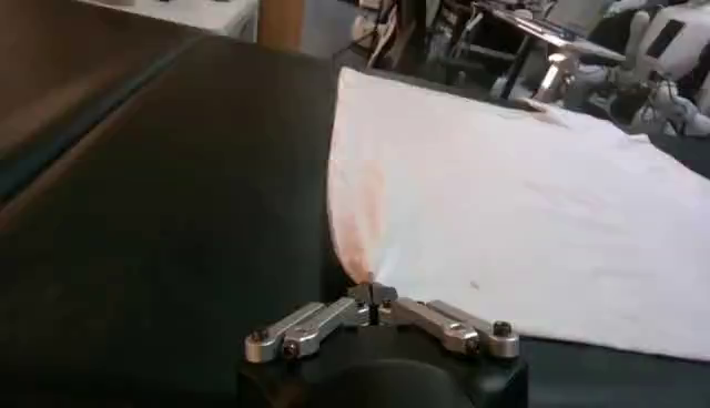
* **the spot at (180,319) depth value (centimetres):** 21.3
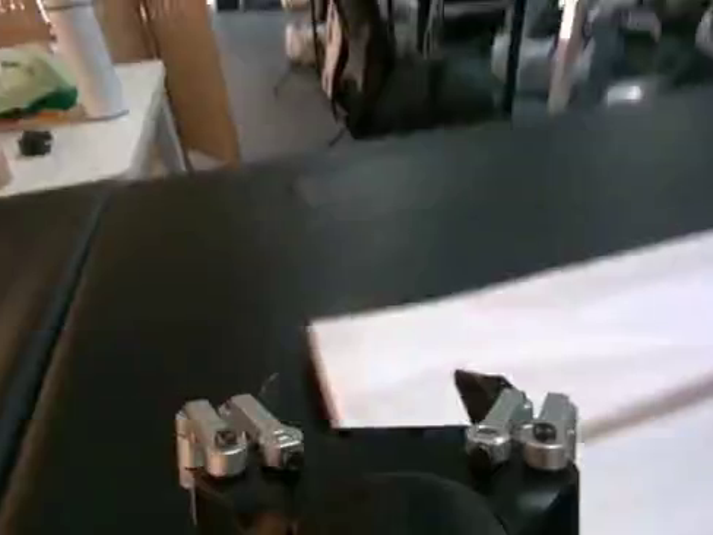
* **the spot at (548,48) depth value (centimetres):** 271.5
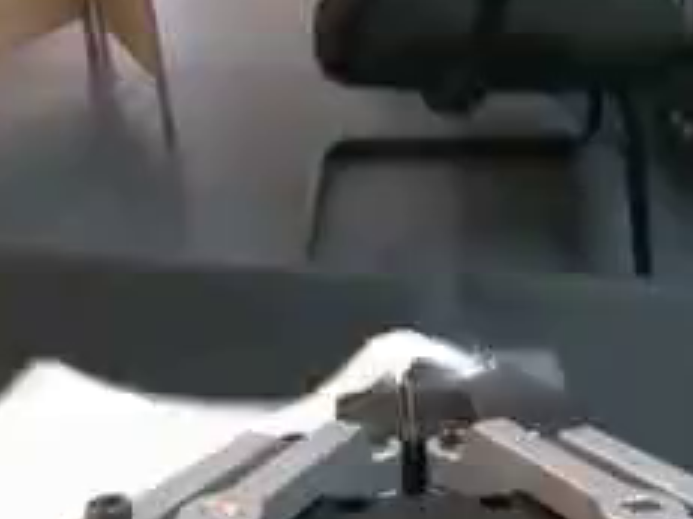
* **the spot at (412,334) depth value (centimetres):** 35.7
